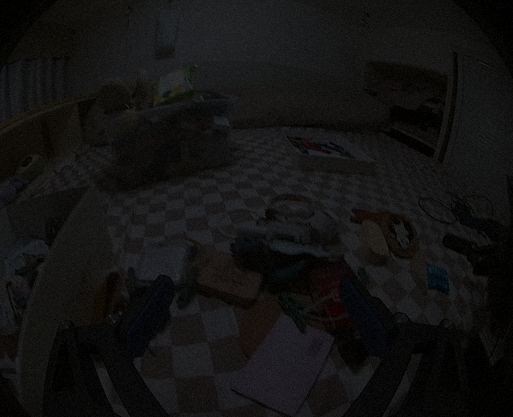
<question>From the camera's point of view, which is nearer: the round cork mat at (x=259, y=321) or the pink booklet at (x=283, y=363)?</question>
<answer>The pink booklet</answer>
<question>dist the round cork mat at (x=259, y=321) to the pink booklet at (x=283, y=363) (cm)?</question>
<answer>Approximately 5.3 cm</answer>
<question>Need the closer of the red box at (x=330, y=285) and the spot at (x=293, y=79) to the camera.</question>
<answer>The red box at (x=330, y=285)</answer>
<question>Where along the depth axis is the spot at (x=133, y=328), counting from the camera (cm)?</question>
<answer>Approximately 6.1 cm</answer>
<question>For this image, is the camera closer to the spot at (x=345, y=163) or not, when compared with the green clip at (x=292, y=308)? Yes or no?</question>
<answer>No</answer>
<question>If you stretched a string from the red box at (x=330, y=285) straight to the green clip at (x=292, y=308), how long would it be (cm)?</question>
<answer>Approximately 5.1 cm</answer>
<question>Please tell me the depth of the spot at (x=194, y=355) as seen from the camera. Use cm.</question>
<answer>Approximately 15.7 cm</answer>
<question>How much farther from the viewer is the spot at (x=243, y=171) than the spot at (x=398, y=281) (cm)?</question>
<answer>Approximately 28.7 cm</answer>
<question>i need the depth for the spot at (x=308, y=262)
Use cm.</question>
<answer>Approximately 21.9 cm</answer>
